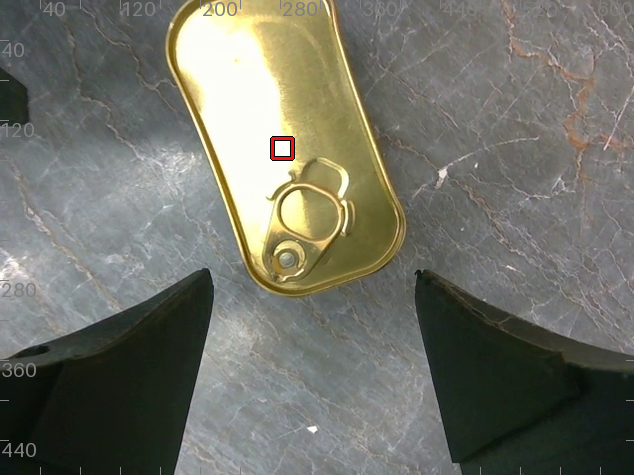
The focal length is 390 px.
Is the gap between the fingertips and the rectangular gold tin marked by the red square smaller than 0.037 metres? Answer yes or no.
no

